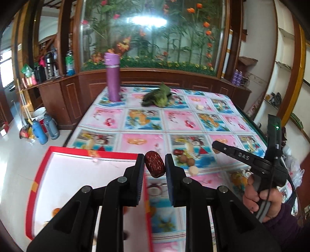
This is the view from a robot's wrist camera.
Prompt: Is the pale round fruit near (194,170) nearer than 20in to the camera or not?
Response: yes

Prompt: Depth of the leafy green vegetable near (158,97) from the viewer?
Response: approximately 47.0cm

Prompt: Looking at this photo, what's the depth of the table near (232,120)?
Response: approximately 49.4cm

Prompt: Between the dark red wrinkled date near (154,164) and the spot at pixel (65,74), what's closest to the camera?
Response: the dark red wrinkled date near (154,164)

